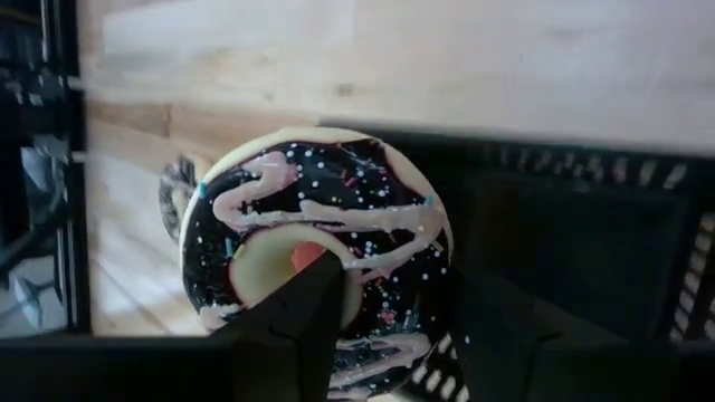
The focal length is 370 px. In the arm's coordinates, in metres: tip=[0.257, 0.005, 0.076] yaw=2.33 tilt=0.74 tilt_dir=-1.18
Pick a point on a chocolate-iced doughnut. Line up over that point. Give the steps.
Chocolate-iced doughnut: pixel (318, 188)
Where the gripper would land: (393, 264)
Gap right in the picture ≈ -0.006 m
Gap up in the picture ≈ 0.024 m
Picture right, in the arm's axes = (cos(yaw), sin(yaw)) = (cos(2.33), sin(2.33)) = (-0.688, 0.725)
Picture up, in the arm's axes = (-sin(yaw), cos(yaw)) = (-0.725, -0.688)
Move = gap right * picture right + gap up * picture up = -0.006 * (-0.688, 0.725) + 0.024 * (-0.725, -0.688) = (-0.013, -0.021) m
Goal = tip + move = (0.257, 0.005) + (-0.013, -0.021) = (0.244, -0.016) m
Length of the move = sqrt((-0.013)^2 + (-0.021)^2) = 0.025 m
Already lined up (within 0.02 m)? 0.025 >= 0.02, so no
